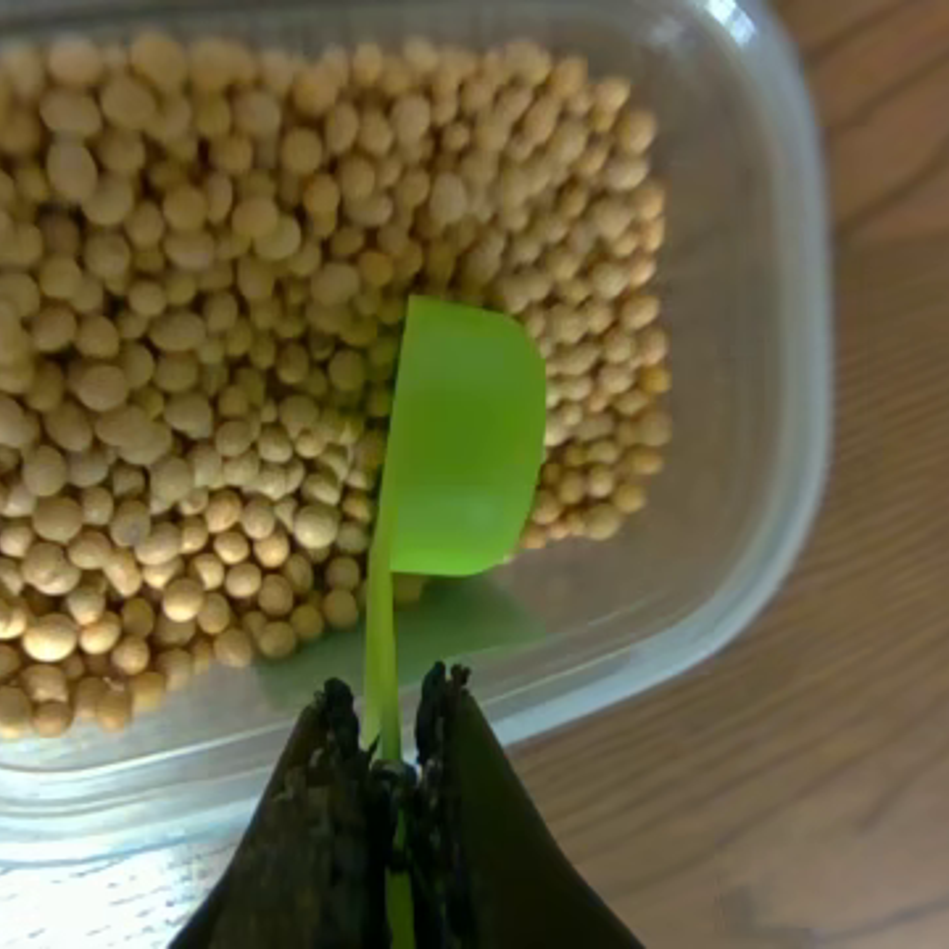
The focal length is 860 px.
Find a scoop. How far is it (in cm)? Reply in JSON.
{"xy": [467, 417], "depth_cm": 12.3}
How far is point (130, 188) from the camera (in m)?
0.118
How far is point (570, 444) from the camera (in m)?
0.160
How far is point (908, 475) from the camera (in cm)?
24.7
